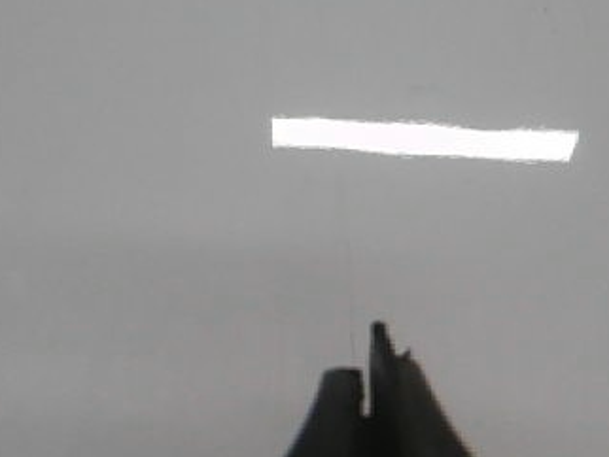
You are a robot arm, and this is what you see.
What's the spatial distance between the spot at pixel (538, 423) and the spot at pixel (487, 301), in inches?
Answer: Around 1.9 inches.
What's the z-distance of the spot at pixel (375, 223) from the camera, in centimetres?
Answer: I'd estimate 33.4 centimetres.
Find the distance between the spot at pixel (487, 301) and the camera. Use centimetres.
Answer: 33.3 centimetres.
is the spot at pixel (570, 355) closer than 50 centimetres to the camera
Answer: yep
